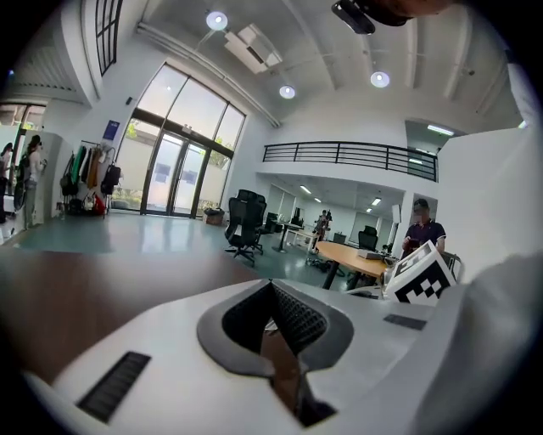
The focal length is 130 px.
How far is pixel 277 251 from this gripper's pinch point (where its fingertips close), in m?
3.240

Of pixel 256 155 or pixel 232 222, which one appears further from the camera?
pixel 256 155

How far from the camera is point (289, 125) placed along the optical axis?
14.963ft

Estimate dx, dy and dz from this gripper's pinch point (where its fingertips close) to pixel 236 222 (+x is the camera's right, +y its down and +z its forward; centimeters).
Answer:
(-49.6, 2.6, 174.1)

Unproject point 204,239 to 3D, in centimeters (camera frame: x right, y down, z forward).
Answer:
(-139.3, 48.4, 257.8)

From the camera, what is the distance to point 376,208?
15.914 feet

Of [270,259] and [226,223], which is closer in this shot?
[270,259]

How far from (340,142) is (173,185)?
5.264 metres

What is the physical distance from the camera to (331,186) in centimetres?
447.8

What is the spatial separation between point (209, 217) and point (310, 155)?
3.931 meters

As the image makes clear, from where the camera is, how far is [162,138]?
2525 mm

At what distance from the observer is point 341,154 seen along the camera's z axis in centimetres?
344.7

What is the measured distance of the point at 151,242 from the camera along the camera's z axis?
1.655 metres

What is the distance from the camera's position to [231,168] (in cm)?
440.5

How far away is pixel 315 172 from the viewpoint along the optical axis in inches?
150.42

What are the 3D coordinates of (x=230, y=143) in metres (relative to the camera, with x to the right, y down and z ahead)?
(-1.430, -2.707, 4.217)

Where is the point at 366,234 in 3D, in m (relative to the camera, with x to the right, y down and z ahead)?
(2.026, 0.359, 2.272)

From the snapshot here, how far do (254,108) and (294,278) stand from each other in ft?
19.355

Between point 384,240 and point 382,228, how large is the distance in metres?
0.587

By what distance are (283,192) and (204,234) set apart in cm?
509.7

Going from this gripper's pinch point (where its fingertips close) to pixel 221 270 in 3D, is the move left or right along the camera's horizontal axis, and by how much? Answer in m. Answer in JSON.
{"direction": "left", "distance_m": 0.175}

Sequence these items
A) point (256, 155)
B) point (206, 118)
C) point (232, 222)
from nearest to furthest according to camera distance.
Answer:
1. point (232, 222)
2. point (206, 118)
3. point (256, 155)

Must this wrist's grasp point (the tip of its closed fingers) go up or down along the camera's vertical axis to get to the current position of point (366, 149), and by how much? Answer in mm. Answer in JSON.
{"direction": "up", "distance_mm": 2061}

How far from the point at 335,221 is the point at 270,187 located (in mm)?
3967

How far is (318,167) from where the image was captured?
148.30 inches

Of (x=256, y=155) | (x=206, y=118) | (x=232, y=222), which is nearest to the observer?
(x=232, y=222)

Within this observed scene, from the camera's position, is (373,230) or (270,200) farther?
(270,200)
